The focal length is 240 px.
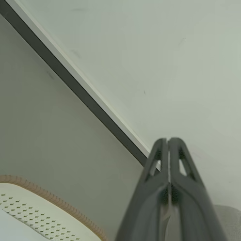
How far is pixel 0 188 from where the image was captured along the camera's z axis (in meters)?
0.39

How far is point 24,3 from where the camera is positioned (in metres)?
0.67

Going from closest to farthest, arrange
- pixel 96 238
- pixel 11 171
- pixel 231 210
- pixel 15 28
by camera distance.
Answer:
pixel 96 238 → pixel 11 171 → pixel 231 210 → pixel 15 28

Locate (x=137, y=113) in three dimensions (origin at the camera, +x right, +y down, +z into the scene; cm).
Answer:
(5.9, -2.4, 77.8)

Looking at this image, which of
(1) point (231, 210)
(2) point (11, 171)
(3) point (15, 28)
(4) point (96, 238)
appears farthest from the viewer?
(3) point (15, 28)

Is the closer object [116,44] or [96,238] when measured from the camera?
[96,238]

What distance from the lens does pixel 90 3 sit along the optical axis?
618 millimetres

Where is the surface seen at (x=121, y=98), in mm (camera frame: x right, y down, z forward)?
(6, -69, 763)

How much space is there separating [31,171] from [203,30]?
1.752 feet

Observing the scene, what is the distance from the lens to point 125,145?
0.87 meters

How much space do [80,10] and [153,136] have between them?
0.44 meters

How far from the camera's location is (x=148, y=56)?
2.151 feet

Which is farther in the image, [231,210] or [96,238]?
[231,210]

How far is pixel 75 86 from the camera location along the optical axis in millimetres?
778

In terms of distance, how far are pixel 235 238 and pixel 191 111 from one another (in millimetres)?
375

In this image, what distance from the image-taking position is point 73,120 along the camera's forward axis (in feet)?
2.45

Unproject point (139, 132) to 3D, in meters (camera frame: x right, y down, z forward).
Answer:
(0.067, 0.042, 0.827)

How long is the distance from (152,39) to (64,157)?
39.2 cm

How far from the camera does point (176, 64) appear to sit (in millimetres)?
645

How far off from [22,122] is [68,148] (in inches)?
5.37

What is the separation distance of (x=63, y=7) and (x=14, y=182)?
0.47m

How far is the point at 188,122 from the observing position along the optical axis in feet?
2.44

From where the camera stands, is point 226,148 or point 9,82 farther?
point 226,148
